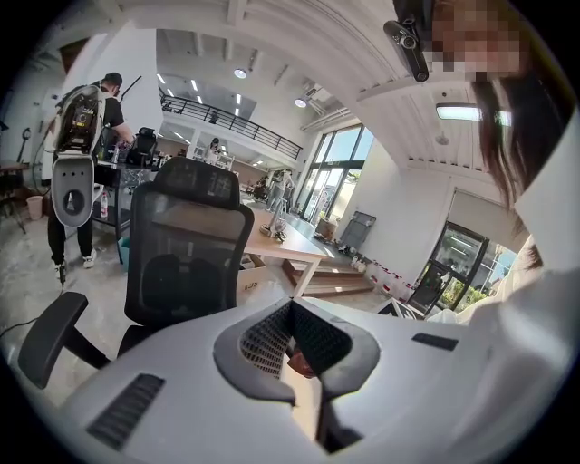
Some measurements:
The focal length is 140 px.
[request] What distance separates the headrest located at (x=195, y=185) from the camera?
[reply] 19.1 inches
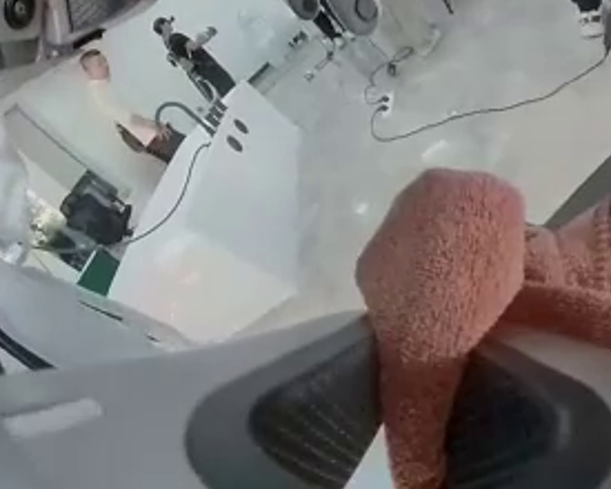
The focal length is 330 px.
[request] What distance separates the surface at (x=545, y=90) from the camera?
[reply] 37.7 inches
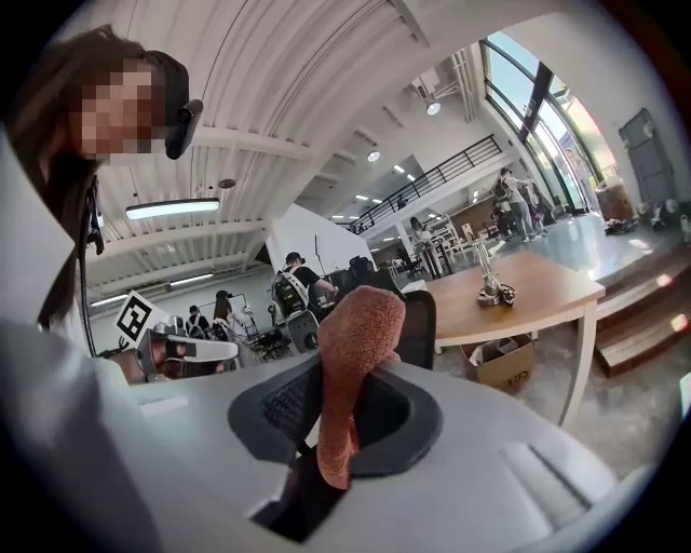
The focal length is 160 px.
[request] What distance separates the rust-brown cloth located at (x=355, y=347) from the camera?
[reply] 3.2 inches
